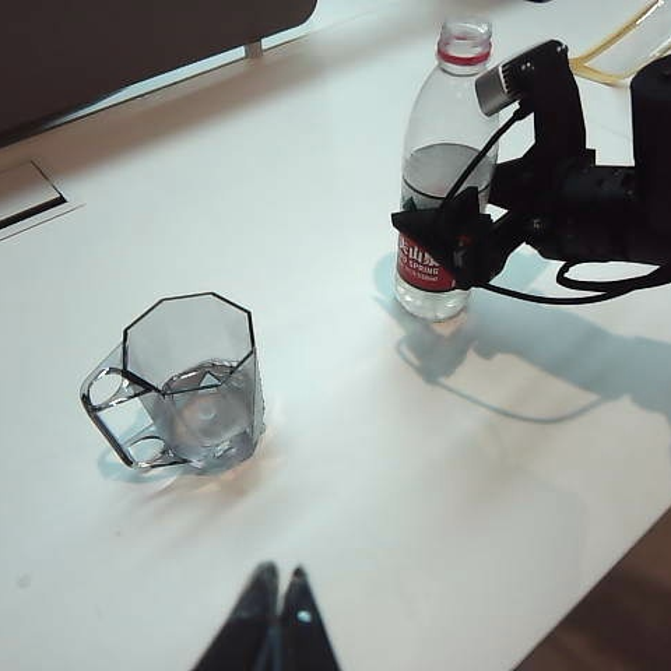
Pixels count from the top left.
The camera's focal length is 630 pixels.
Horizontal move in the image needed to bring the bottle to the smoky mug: left.
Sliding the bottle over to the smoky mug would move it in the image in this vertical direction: down.
